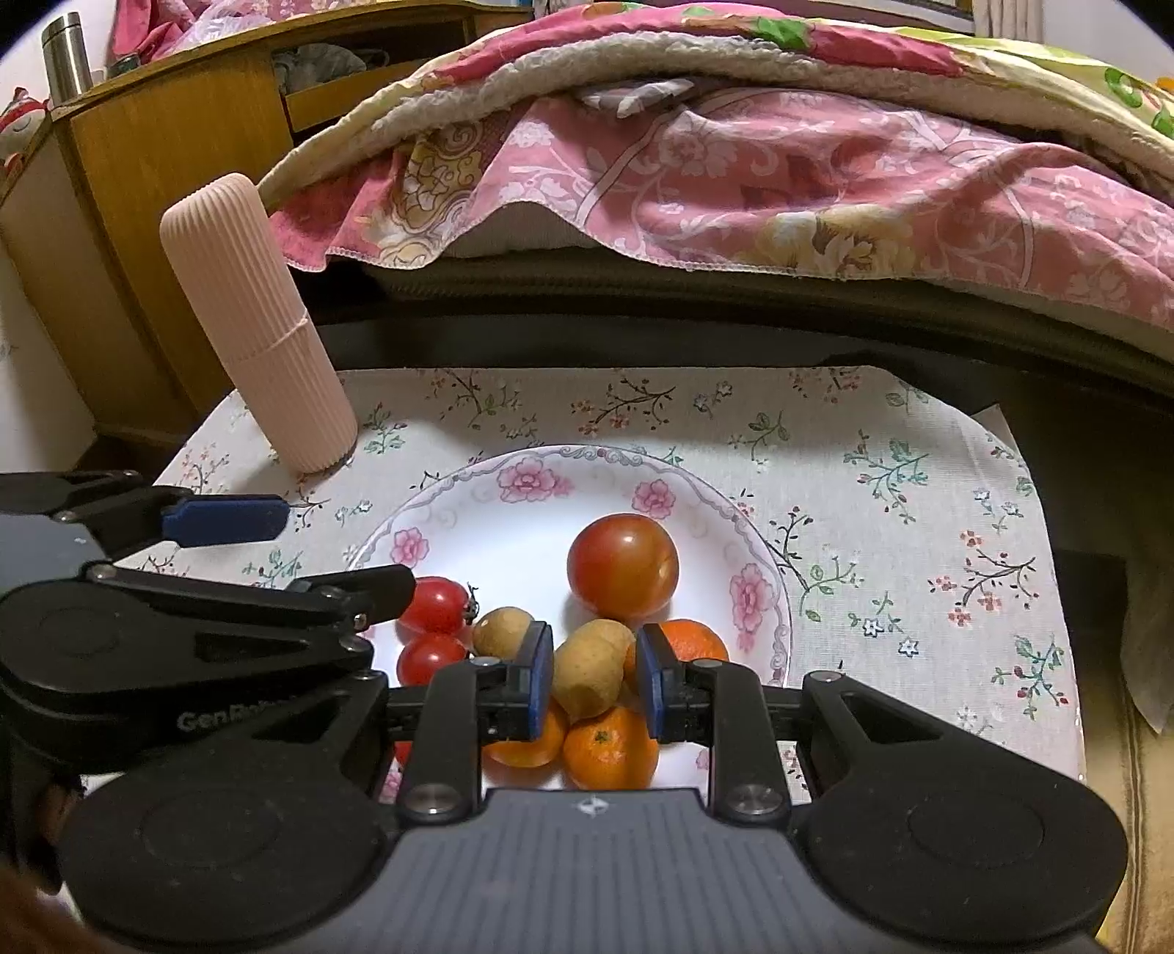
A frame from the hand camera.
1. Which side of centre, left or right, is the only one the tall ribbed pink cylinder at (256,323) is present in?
left
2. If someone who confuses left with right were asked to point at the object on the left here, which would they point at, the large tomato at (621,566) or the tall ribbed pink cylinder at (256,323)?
the large tomato
